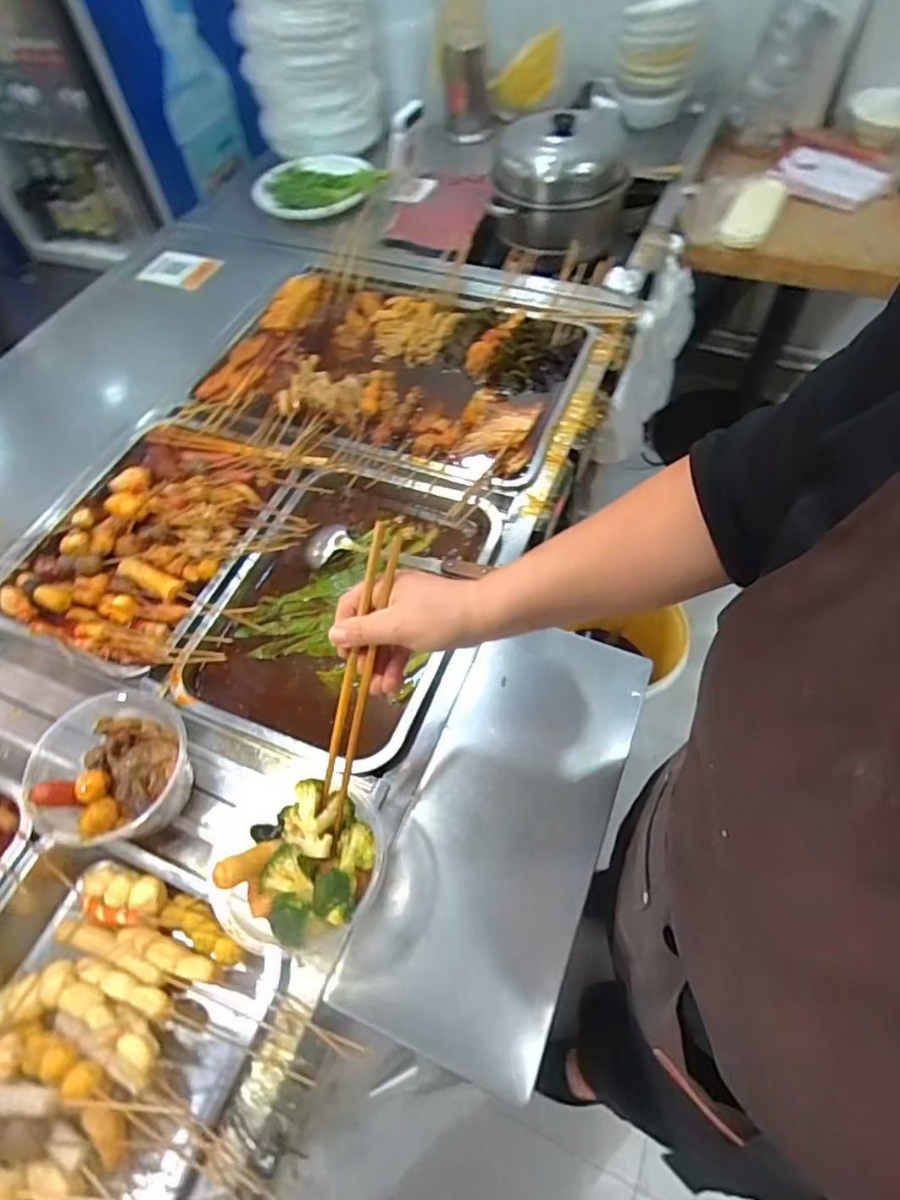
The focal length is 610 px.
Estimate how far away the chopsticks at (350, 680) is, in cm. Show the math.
Edges: (385, 521), (327, 805)
True span ≈ 24.9 cm
Apparent span = √((385 - 327)² + (805 - 521)²) = 290 px
Depth = focal length · true span / apparent span = 610 · 24.9 / 290 = 52.4 cm
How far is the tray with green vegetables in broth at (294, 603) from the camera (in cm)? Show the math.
Edges: (387, 482), (269, 739)
True span ≈ 35.0 cm
Apparent span = √((387 - 269)² + (739 - 482)²) = 283 px
Depth = focal length · true span / apparent span = 610 · 35.0 / 283 = 75.4 cm
